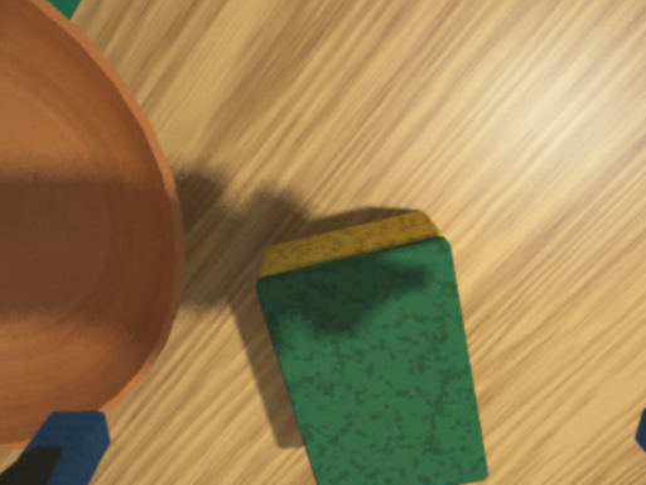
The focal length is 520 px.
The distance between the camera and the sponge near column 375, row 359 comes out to 176 mm.
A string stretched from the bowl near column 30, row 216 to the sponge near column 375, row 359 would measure 139 mm.
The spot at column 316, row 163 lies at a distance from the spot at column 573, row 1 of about 103 mm.
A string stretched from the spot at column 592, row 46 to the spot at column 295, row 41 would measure 103 mm.
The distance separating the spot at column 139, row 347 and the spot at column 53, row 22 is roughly 108 mm.
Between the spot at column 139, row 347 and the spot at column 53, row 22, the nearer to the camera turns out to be the spot at column 53, row 22.
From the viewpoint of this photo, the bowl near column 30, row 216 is 195 mm away.
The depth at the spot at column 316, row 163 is 194 mm.
